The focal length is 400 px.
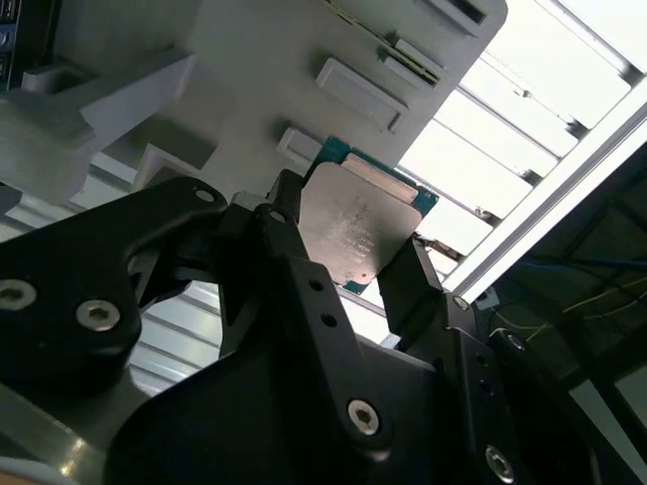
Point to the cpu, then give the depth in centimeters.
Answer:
(366, 216), 13.9 centimeters

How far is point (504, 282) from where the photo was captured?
131.8 cm

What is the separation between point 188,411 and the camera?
0.192ft

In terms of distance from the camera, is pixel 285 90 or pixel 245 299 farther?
pixel 285 90

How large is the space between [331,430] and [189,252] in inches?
2.39

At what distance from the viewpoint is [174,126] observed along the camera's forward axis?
0.259m

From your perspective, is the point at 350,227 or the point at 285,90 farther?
the point at 285,90

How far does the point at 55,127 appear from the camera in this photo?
0.405ft

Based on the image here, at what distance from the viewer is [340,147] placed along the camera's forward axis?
0.434 ft

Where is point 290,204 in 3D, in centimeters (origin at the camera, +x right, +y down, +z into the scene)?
(-0.9, -1.1, 12.1)

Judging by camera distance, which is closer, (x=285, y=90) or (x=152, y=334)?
(x=285, y=90)

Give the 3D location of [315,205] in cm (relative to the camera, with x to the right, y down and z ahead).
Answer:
(-0.2, -1.2, 13.8)

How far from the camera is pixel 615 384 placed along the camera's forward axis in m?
1.153

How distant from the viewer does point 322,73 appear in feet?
0.749

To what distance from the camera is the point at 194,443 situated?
55 millimetres

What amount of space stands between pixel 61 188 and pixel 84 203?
0.626 feet

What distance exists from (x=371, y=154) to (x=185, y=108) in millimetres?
123

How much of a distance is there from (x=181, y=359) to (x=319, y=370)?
36.9 cm
